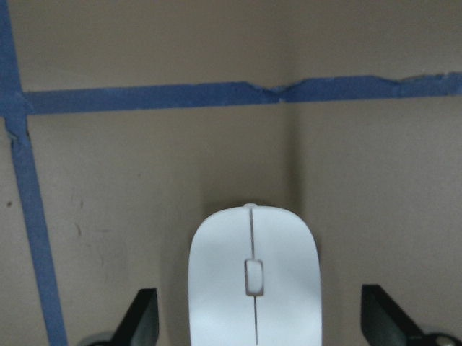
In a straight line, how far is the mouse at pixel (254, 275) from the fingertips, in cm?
Close to 2.3 centimeters.
